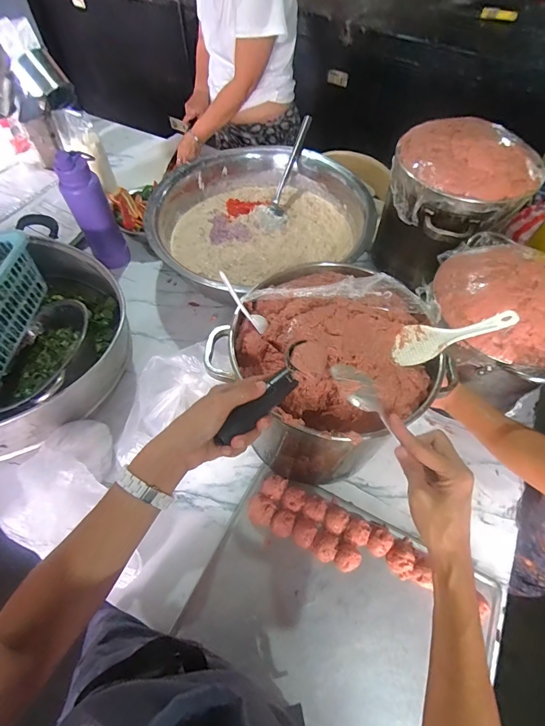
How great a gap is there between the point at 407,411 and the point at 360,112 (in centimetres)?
169.6

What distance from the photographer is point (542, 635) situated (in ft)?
3.794

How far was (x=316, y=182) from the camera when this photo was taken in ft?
3.382

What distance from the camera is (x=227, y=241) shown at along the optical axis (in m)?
0.926

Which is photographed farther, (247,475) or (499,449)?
(247,475)

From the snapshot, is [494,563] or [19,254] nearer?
[494,563]

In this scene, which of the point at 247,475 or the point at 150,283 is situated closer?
the point at 247,475

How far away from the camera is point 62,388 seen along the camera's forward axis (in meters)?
0.635

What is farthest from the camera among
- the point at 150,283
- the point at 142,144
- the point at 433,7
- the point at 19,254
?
the point at 433,7

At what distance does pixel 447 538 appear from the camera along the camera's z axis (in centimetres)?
33.7

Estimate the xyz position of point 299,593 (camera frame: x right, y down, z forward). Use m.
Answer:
(0.046, 0.390, 0.610)

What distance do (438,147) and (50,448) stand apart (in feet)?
3.056

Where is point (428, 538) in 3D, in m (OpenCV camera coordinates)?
(0.148, 0.166, 0.341)

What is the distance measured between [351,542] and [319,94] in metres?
1.850

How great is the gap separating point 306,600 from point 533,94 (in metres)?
1.759

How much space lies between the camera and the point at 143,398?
652 mm

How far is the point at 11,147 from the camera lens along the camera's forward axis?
4.356ft

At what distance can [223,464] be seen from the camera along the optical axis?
716 millimetres

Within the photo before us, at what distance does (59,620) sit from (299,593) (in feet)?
1.356

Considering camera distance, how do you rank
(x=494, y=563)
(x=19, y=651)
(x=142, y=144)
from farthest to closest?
(x=142, y=144) → (x=494, y=563) → (x=19, y=651)

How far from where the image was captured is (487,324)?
0.506m

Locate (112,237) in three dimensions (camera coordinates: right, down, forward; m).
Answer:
(-0.418, -0.329, 0.942)

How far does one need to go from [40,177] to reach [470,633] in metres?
1.519
